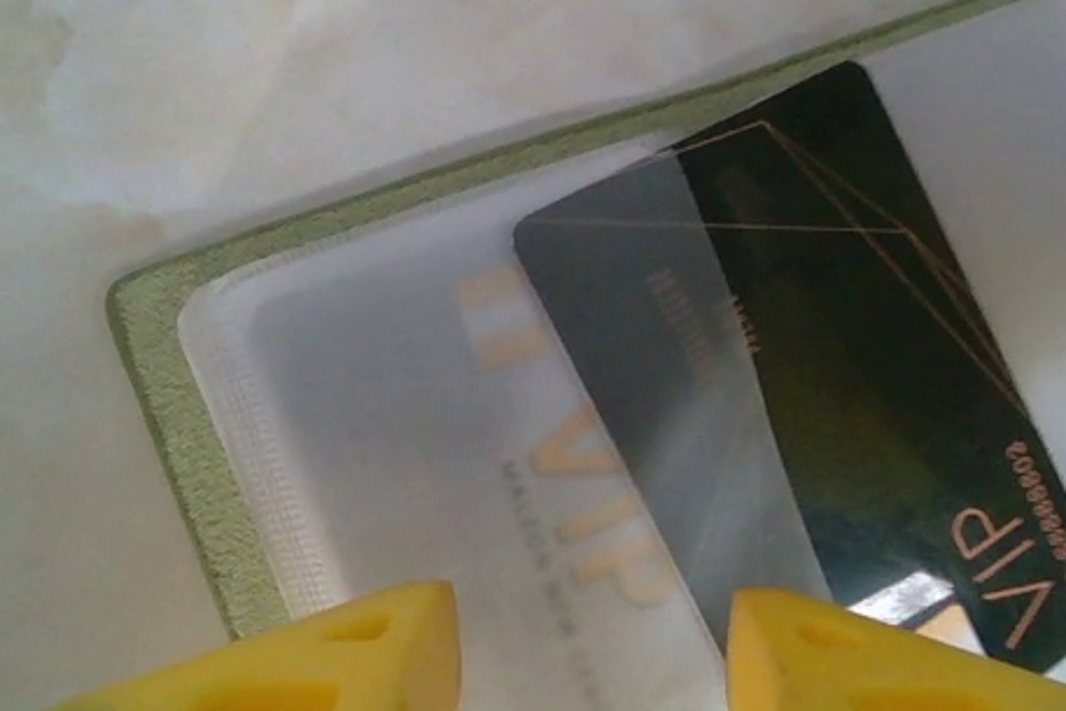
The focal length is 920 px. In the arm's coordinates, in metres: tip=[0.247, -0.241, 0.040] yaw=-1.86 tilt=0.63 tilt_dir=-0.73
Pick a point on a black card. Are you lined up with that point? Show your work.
Black card: pixel (775, 241)
Where the gripper would land if lowered vertically: (554, 598)
Error right in the picture ≈ 0.028 m
Error up in the picture ≈ 0.044 m
Picture right, in the arm's axes = (cos(yaw), sin(yaw)) = (cos(-1.86), sin(-1.86)) = (-0.285, -0.958)
Picture up, in the arm's axes = (-sin(yaw), cos(yaw)) = (0.958, -0.285)
Move = error right × picture right + error up × picture up = 0.028 × (-0.285, -0.958) + 0.044 × (0.958, -0.285) = (0.034, -0.039) m
Target = tip + move = (0.247, -0.241) + (0.034, -0.039) = (0.281, -0.280) m
Distance to move = √(0.034² + (-0.039)²) = 0.052 m
Lined up (within 0.02 m)? 0.052 ≥ 0.02, so no
